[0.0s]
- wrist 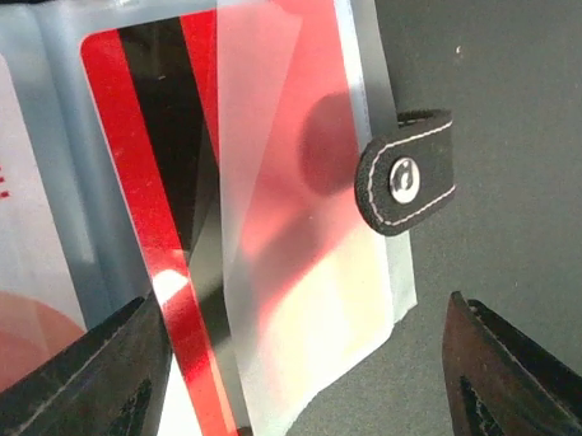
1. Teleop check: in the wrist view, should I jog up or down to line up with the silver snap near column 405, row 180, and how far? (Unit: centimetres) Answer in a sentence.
Aligning the fingers with the silver snap near column 405, row 180, as seen in the wrist camera, takes a vertical move of 2.0 centimeters up.
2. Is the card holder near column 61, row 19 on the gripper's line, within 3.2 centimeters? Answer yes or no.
no
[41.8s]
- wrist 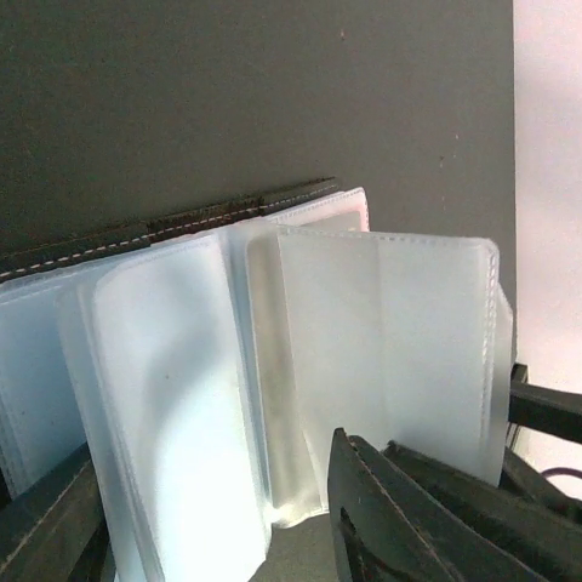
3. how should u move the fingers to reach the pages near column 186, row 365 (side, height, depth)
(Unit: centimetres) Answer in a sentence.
Seen from the gripper's frame, the fingertips reach the pages near column 186, row 365 by moving 0.9 centimeters to the left, 1.1 centimeters up and 1.7 centimeters forward.
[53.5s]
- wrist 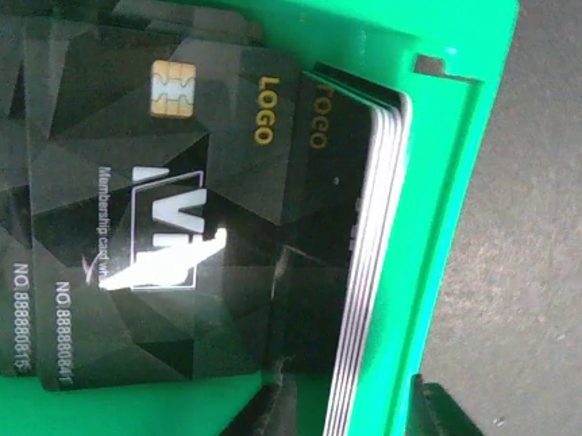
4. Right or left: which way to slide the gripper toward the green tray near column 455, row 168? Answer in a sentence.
The lateral correction needed for the green tray near column 455, row 168 is to the right.
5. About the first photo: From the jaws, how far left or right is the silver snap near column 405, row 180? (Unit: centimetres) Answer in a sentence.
Measured sideways from the fingers, the position of the silver snap near column 405, row 180 is 2.0 centimeters to the right.
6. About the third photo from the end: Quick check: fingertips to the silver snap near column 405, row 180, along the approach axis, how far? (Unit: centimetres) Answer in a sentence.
Only counting the approach direction, the silver snap near column 405, row 180 is forward of the fingertip plane by 2.1 centimeters.
